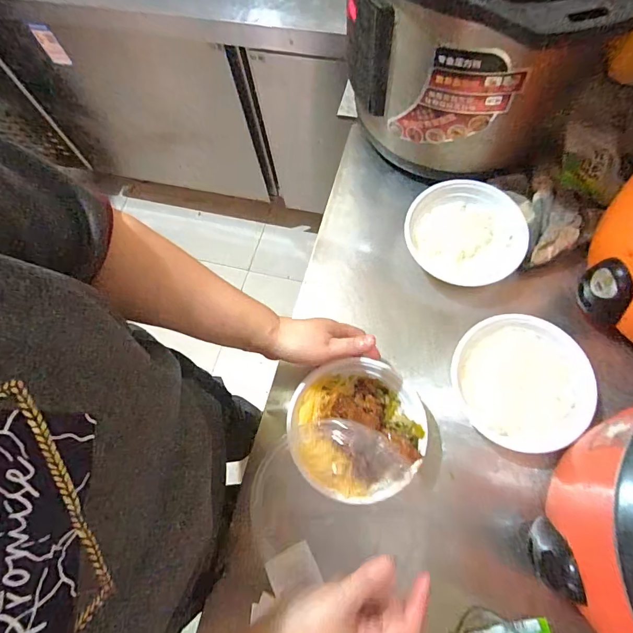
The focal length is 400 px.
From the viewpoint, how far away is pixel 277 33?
752 mm

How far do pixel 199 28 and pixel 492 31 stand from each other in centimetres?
63.9

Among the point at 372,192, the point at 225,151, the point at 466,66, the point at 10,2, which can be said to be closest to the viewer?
the point at 466,66

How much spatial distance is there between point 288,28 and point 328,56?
0.086 m

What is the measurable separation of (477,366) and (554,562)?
8.45 inches

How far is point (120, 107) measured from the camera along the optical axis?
42.52 inches

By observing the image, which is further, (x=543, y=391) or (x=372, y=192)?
(x=372, y=192)

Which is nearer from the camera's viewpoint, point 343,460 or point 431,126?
point 343,460

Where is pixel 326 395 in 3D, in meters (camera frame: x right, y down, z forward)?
(0.012, 0.096, 0.494)

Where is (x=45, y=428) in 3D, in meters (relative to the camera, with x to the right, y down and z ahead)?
(-0.138, 0.057, 0.205)

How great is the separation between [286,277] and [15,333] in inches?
48.19

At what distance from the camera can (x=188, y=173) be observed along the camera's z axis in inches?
49.32

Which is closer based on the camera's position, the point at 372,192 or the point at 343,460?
the point at 343,460

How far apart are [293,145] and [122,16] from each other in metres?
0.435

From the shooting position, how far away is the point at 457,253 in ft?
1.872

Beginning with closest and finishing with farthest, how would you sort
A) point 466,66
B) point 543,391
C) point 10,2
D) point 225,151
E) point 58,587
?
point 58,587, point 466,66, point 543,391, point 10,2, point 225,151

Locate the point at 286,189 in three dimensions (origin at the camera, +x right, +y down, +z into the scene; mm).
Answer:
(-89, -379, 1203)

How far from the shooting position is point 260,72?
858 mm

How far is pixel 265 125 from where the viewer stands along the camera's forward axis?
101.1 centimetres

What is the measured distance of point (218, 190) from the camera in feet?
4.268

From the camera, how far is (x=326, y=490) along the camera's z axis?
456mm

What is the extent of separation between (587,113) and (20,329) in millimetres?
765

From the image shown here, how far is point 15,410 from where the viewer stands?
0.195 meters
